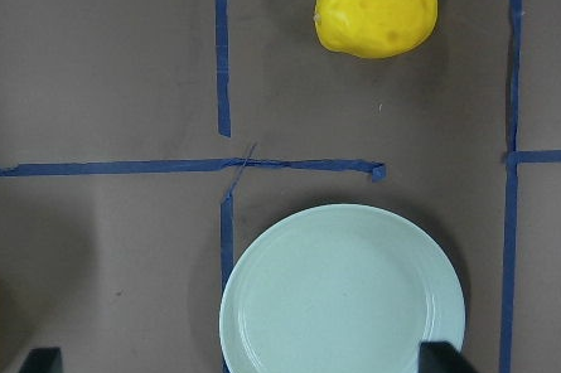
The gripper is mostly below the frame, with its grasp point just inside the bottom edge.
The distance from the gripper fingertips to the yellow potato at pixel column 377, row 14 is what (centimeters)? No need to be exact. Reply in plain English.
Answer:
Straight-line range from the fingertips to the yellow potato at pixel column 377, row 14: 32 centimeters.
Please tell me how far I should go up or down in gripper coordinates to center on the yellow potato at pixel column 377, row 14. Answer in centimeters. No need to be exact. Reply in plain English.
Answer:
In the end effector's frame, the vertical correction needed to align with the yellow potato at pixel column 377, row 14 is 13 centimeters up.
